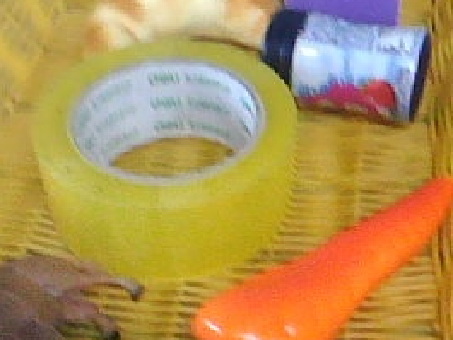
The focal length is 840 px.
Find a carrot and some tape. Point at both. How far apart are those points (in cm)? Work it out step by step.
Carrot: at (289, 310), depth ≈ 30.4 cm
Tape: at (187, 224), depth ≈ 32.9 cm
Gap across the image ≈ 5.1 cm
Depth gap = 32.9 − 30.4 = 2.5 cm
Straight-line distance = √(gap across the image² + depth gap²) = √(5.1² + 2.5²) = 5.7 cm
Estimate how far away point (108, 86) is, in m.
0.375
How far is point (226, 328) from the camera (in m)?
0.295
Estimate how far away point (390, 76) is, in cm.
39.2
